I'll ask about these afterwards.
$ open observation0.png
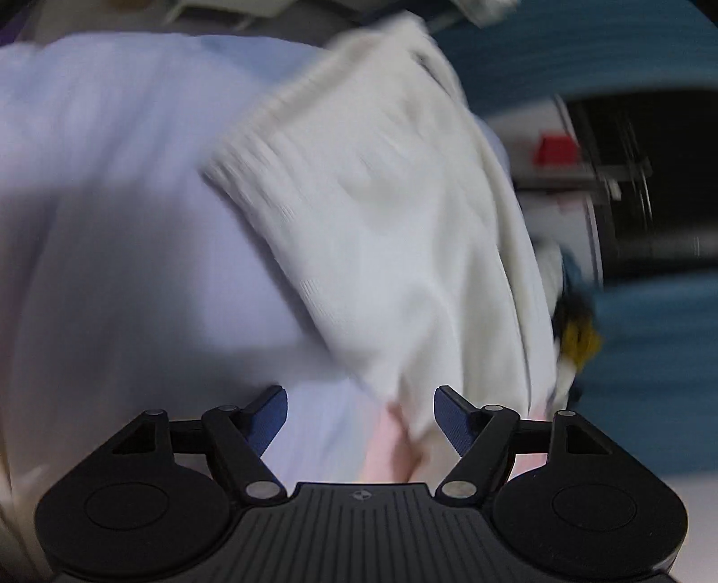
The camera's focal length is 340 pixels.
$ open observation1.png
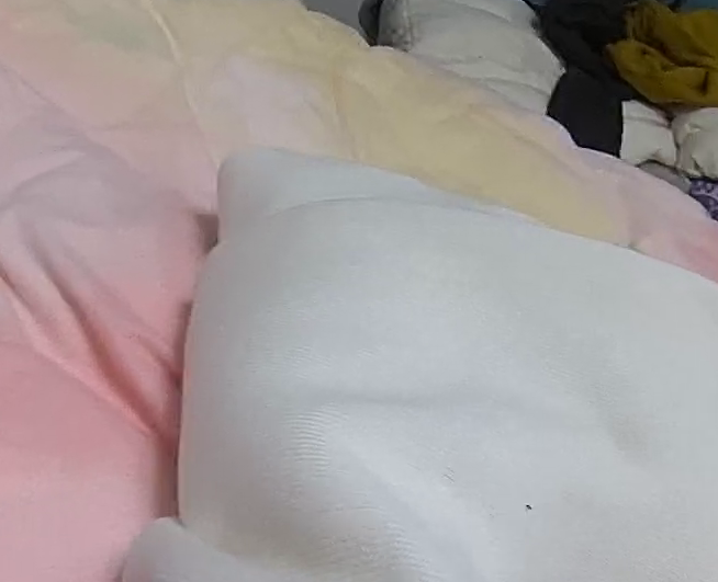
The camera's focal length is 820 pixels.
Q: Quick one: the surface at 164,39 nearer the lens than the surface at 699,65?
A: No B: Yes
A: B: Yes
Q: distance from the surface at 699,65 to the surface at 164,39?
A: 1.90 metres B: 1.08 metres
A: B: 1.08 metres
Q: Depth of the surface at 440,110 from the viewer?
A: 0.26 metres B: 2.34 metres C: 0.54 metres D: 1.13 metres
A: C: 0.54 metres
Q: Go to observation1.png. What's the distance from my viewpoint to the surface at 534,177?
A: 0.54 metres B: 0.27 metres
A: A: 0.54 metres
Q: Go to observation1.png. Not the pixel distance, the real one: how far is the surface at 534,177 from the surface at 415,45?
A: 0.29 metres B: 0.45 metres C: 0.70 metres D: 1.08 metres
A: C: 0.70 metres
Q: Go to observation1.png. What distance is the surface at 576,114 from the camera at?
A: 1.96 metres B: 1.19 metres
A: B: 1.19 metres
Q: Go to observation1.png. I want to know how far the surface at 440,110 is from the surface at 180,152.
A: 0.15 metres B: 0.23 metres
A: B: 0.23 metres
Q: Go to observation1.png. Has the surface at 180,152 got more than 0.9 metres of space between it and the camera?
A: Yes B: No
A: B: No
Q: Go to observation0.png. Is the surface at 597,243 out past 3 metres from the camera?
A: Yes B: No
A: B: No
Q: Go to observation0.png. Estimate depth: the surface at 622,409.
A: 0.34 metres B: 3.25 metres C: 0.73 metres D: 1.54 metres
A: D: 1.54 metres
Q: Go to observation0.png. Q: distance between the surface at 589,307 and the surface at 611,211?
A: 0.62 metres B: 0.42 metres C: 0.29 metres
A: A: 0.62 metres
